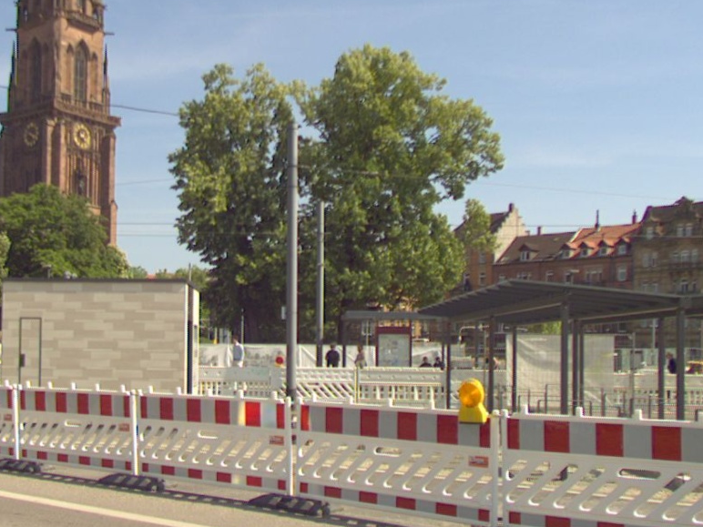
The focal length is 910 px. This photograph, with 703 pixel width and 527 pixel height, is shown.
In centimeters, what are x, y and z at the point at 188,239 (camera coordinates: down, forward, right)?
(-151, 5793, -1039)

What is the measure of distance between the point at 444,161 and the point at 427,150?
87.2 inches

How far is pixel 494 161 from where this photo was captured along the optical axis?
190 feet

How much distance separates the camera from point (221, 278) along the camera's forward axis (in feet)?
189

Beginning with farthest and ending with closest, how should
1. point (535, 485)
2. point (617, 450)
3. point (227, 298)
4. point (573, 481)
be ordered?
1. point (227, 298)
2. point (573, 481)
3. point (535, 485)
4. point (617, 450)

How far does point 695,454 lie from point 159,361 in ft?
38.5

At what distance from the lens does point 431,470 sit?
13788mm

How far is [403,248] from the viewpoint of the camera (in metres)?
55.5

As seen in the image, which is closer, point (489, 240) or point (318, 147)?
point (489, 240)

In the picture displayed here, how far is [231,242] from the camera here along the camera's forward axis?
186ft

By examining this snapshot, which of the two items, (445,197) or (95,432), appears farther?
(445,197)

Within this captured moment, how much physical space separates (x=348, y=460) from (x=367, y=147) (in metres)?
44.6

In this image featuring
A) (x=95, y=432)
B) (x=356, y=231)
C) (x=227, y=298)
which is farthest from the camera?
(x=227, y=298)

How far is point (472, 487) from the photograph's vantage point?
1074 centimetres

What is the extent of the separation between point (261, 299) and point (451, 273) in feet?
45.5

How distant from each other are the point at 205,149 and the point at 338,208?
495 inches

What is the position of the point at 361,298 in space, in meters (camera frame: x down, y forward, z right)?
(2.01, 54.87, 0.55)

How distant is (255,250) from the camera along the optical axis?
54890mm

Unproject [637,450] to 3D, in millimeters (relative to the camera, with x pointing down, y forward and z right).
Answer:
(1394, 7340, 2133)

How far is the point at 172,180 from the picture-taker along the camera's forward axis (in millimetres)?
60371

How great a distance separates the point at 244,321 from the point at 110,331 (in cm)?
4417

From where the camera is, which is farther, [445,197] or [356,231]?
[445,197]

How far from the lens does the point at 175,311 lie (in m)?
17.3
